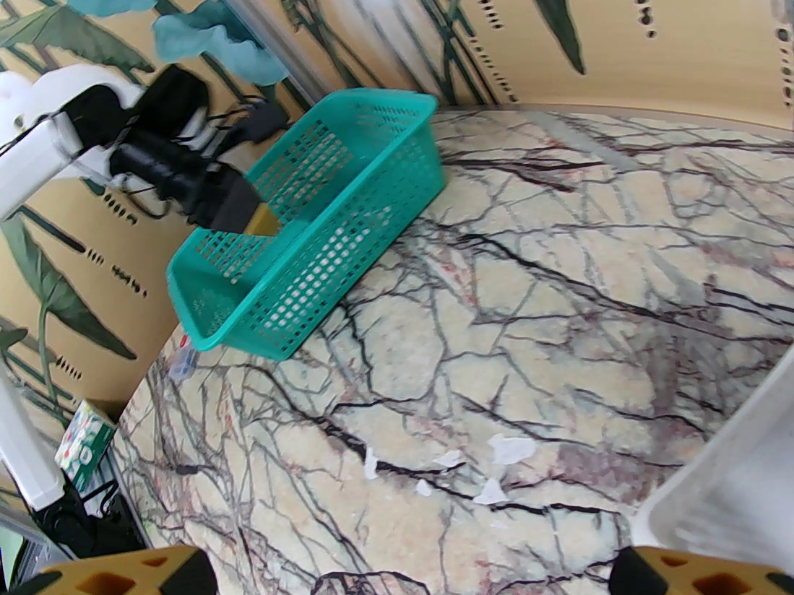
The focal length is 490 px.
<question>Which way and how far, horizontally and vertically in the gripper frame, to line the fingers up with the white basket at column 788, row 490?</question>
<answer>right: 225 millimeters and down: 112 millimeters</answer>
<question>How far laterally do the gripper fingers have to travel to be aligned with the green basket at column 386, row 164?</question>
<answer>left: 33 millimeters</answer>
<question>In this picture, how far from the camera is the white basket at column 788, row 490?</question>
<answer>209 millimeters</answer>
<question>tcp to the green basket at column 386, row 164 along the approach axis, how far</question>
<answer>428 millimeters</answer>
